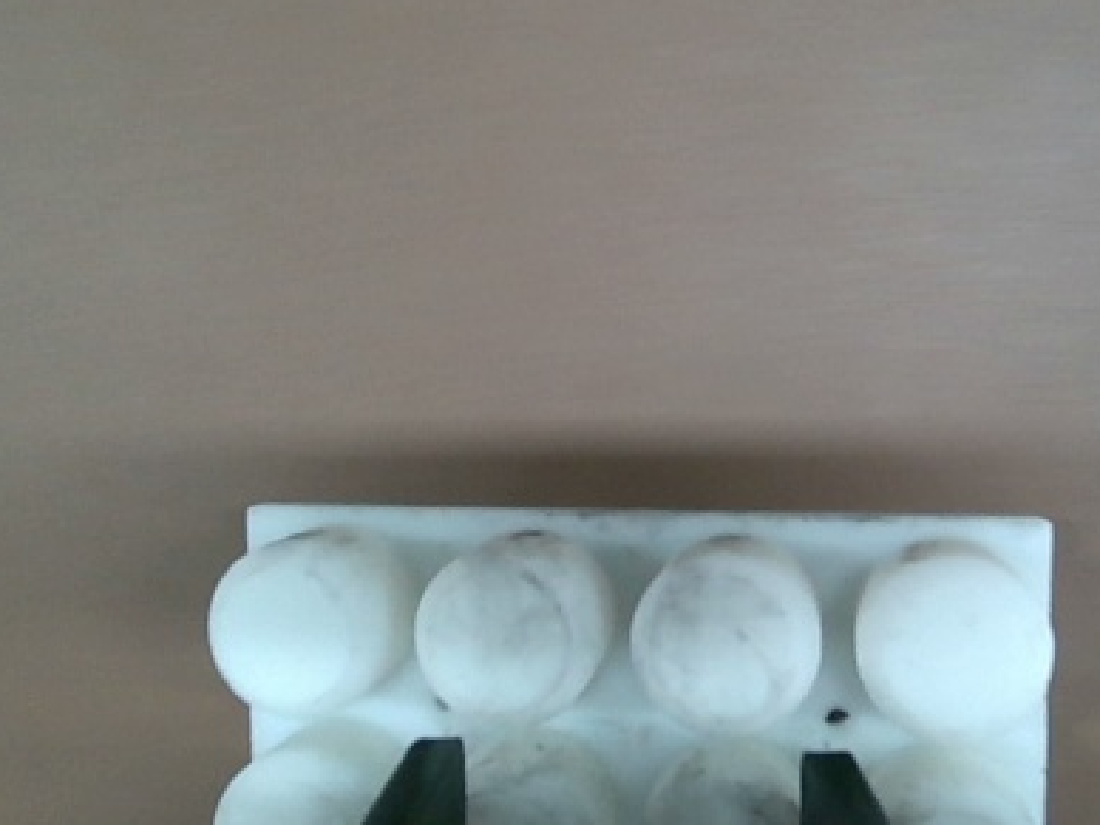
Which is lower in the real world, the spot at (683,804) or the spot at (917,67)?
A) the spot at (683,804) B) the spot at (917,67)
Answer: B)
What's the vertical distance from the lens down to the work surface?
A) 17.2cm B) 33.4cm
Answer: A)
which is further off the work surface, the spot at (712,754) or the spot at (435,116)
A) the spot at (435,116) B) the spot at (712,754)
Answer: B)
